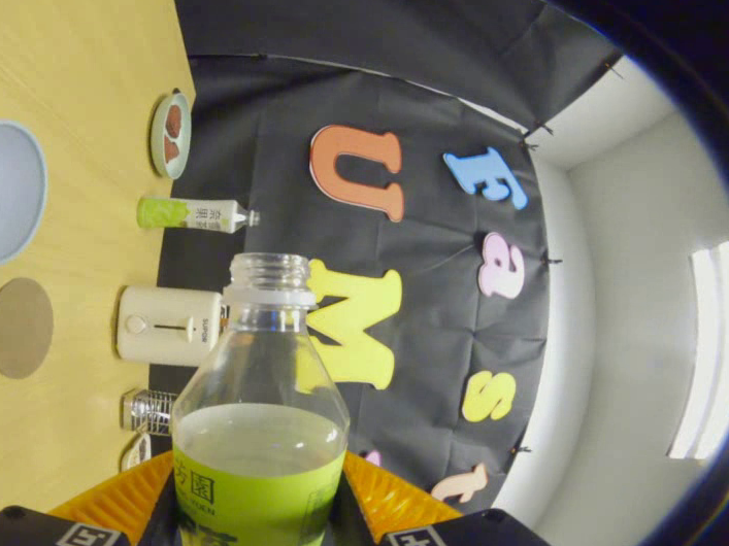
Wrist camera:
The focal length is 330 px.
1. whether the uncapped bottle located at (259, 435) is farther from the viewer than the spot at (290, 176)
No
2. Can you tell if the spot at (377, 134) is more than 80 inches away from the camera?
No
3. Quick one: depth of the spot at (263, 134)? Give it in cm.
~86 centimetres
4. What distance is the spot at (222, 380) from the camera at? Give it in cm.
~9 centimetres
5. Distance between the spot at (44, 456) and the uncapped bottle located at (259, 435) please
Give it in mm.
~409 millimetres
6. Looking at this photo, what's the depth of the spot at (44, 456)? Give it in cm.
~19 centimetres
